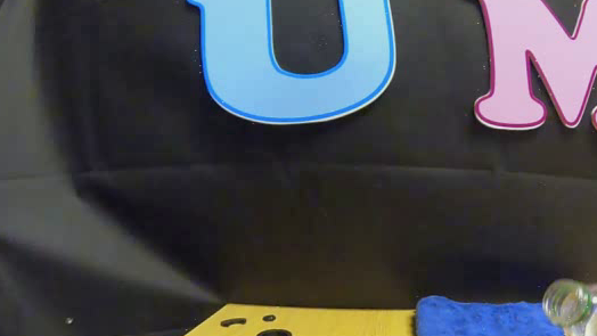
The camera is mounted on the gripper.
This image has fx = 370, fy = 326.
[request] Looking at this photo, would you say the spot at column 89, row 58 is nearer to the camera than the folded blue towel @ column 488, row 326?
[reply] No.
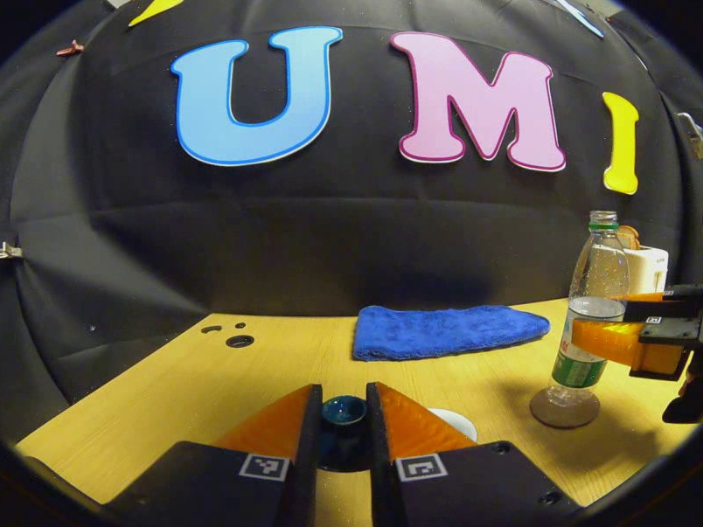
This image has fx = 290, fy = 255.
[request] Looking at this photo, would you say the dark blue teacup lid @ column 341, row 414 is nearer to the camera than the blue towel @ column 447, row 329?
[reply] Yes.
